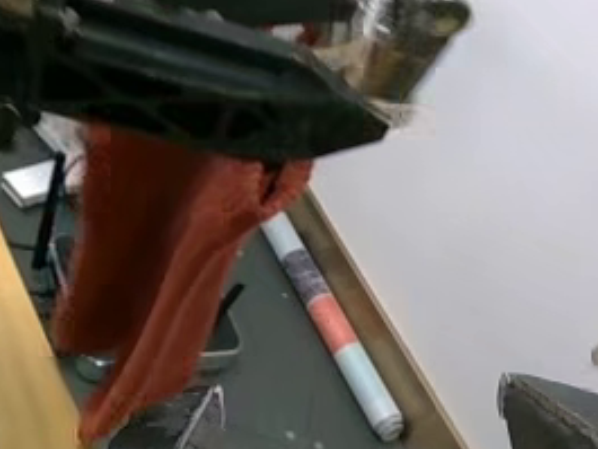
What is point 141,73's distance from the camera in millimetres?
174

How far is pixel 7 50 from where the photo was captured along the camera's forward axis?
168 millimetres

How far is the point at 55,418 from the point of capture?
0.339 m

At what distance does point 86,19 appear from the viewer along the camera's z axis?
17.1 cm

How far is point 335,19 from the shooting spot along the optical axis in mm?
232

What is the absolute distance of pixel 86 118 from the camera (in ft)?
0.598

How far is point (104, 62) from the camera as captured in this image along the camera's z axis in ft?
0.567

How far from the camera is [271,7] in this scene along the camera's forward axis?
0.755 feet

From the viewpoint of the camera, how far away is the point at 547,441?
0.088 m
